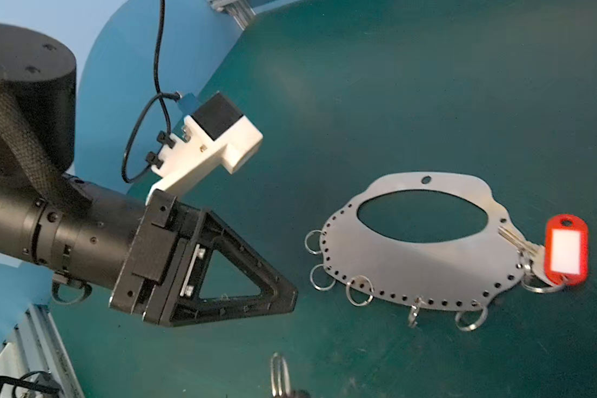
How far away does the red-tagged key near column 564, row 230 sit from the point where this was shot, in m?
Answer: 0.241 m
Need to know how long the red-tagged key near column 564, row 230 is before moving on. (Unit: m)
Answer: 0.046 m
